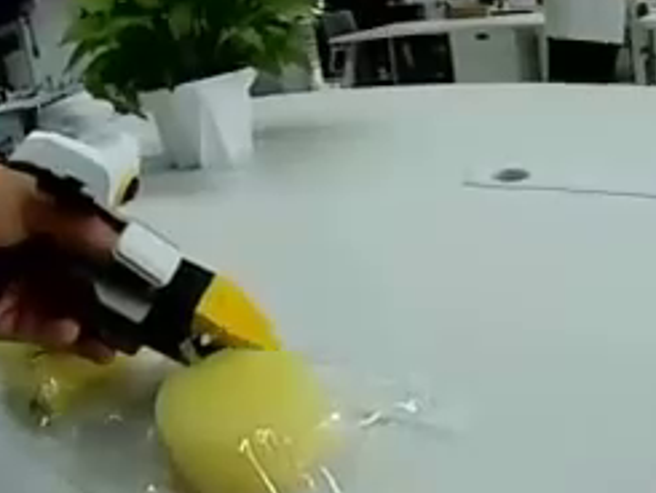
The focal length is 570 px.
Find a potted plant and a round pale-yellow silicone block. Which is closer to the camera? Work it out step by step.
Potted plant: at (175, 44), depth ≈ 70.0 cm
Round pale-yellow silicone block: at (244, 419), depth ≈ 23.2 cm
Depths: 23.2 < 70.0
Closer to the camera: round pale-yellow silicone block
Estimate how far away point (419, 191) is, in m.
0.552
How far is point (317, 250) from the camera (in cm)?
47.1
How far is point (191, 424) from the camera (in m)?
0.239
